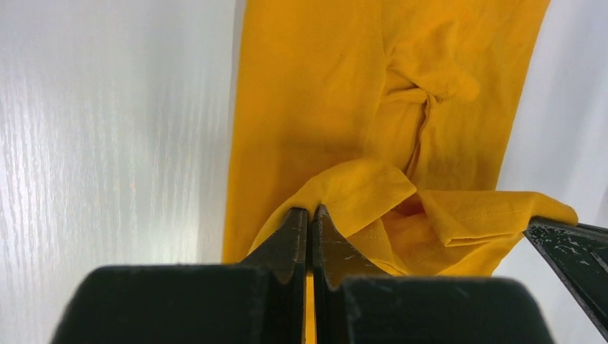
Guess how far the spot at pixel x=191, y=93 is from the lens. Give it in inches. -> 6.8 in
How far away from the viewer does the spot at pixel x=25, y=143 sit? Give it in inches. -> 6.0 in
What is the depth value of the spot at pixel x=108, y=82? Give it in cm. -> 15.7 cm
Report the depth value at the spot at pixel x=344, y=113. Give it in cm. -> 20.4 cm
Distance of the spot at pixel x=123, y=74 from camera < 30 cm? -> Yes
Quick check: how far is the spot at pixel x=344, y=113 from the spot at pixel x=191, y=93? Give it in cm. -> 9.4 cm
